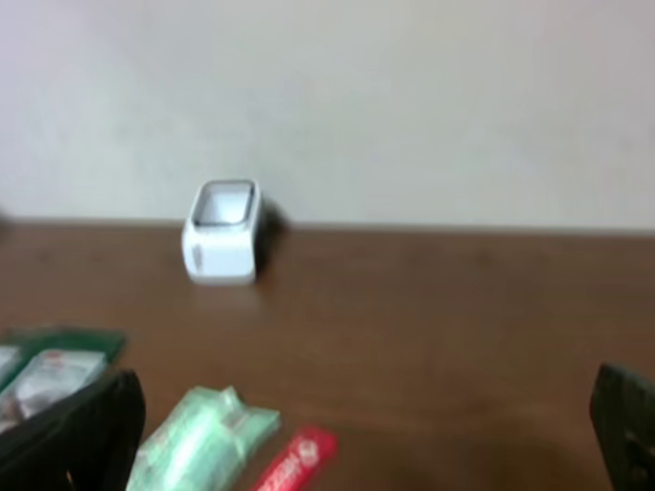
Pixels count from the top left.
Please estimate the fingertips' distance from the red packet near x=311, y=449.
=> 28.6 centimeters
